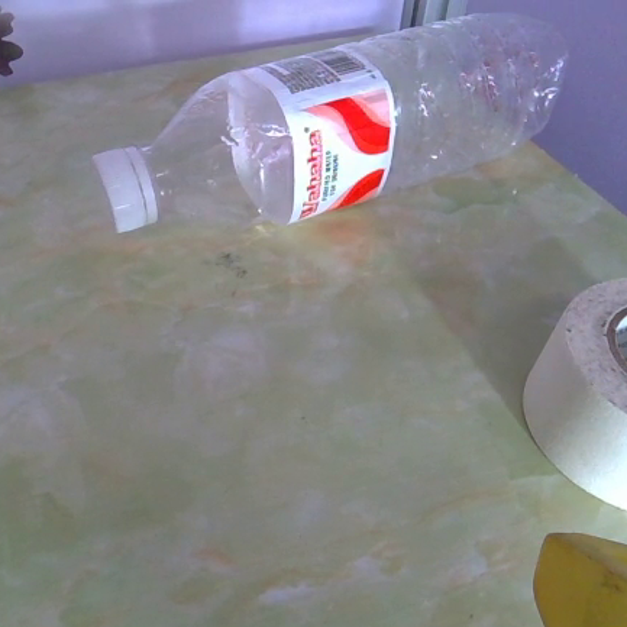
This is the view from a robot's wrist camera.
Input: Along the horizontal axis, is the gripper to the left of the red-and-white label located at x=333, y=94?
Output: Yes
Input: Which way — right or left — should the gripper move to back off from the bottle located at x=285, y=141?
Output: Left
